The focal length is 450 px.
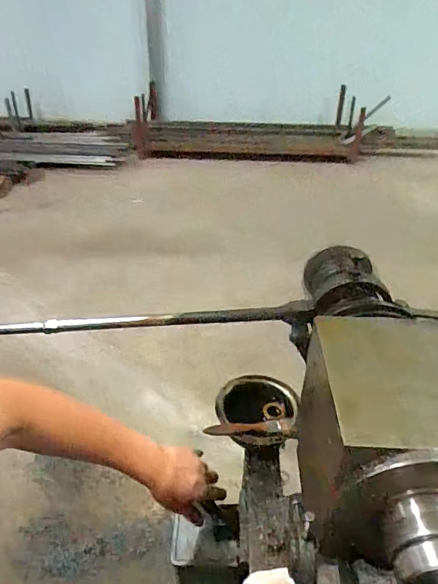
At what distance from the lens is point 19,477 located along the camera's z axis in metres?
1.438

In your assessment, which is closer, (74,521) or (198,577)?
(198,577)

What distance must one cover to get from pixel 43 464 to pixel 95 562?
15.04 inches

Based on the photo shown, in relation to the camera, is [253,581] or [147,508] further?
[147,508]

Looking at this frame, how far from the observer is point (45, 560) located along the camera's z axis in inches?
48.66

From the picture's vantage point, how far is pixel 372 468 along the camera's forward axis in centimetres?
35.7

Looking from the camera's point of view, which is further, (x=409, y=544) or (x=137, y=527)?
(x=137, y=527)

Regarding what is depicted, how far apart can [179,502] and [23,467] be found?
1114mm

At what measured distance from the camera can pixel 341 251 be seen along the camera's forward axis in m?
0.680

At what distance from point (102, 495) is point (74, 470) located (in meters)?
0.128

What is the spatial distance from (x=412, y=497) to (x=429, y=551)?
1.56 inches

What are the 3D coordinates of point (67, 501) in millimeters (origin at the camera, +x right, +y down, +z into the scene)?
(-473, 654, 1394)

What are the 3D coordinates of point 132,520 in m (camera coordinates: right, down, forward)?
(-0.263, 0.688, 1.345)

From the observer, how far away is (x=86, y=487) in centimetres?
142.9

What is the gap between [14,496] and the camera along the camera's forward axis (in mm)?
1390

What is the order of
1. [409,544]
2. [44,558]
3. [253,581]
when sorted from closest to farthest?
[409,544]
[253,581]
[44,558]

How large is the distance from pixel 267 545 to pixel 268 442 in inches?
5.26

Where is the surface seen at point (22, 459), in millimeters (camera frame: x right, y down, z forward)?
(-658, 559, 1490)

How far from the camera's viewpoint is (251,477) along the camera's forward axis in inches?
26.75

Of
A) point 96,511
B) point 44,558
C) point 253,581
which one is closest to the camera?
point 253,581

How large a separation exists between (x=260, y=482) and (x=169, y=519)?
31.72 inches

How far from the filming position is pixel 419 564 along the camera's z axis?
1.090 feet

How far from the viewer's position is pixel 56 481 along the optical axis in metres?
1.435
